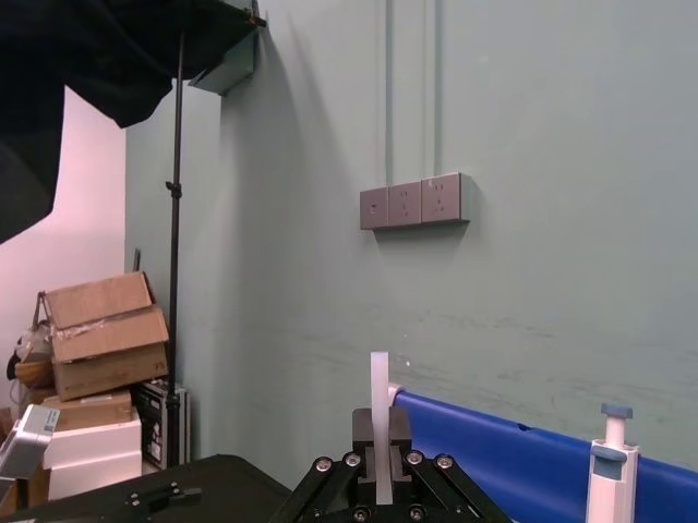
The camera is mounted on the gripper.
**Tell me the distance from the viewpoint to the point at column 366, row 75. Give it in centimeters.**
Approximately 99cm

**From the camera's point of view, which is nearer: the point at column 83, row 162 or the point at column 254, row 420?**
The point at column 254, row 420

**The point at column 277, row 45 closer than 300cm to the lens? (yes/no)**
Yes

**the point at column 250, row 240 further from lens than the point at column 496, row 64
(yes/no)**
Yes

**distance from the point at column 277, row 45 to the point at column 254, row 420? Give it in centimeters.**
Approximately 115cm

**Can you tell how far the point at column 205, row 80 is from the camera? Give it in centimeters.**
Approximately 141cm

